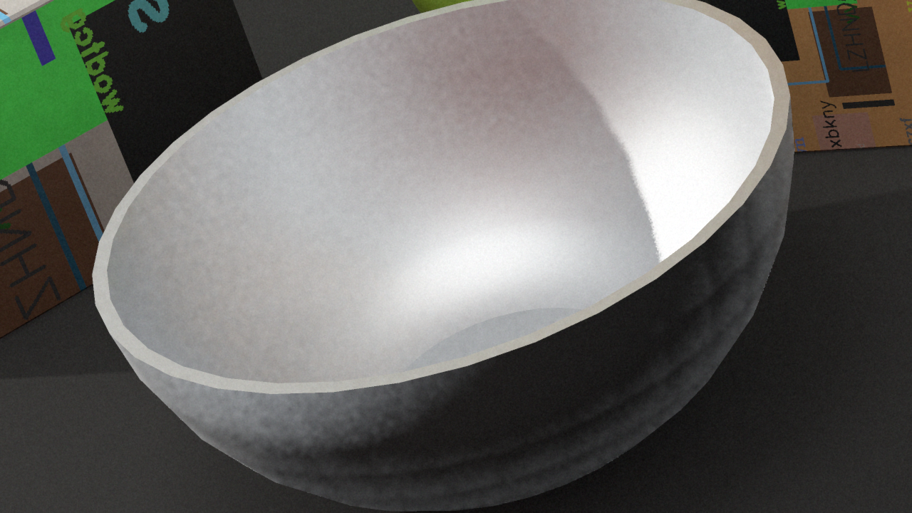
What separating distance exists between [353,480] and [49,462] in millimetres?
116

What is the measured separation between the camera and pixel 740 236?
1.512 feet

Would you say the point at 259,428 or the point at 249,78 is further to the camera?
the point at 249,78

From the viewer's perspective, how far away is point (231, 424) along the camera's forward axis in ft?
1.526

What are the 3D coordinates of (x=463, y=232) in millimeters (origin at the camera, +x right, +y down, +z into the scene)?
(2, -5, 562)

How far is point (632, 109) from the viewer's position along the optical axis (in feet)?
1.797

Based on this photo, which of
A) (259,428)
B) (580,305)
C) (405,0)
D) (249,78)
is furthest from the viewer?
(405,0)

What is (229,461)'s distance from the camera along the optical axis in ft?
1.776

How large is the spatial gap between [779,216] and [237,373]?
0.119 meters

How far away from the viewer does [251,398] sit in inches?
17.93

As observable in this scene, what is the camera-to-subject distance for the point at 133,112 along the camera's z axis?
2.003 feet

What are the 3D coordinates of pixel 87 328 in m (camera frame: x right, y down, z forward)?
(-0.085, 0.017, 0.604)

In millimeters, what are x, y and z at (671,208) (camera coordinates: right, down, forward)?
(44, -10, 540)

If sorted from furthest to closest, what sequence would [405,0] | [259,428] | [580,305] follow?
[405,0] > [580,305] > [259,428]

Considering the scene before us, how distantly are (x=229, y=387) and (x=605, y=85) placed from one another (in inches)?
5.16

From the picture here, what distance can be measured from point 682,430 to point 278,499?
83 millimetres

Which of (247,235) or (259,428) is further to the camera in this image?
(247,235)

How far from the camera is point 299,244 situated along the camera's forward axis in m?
0.556

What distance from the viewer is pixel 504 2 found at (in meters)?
0.553

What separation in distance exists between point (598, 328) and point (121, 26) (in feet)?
0.648

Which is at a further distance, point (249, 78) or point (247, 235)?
point (249, 78)

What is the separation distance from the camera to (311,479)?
1.551 feet
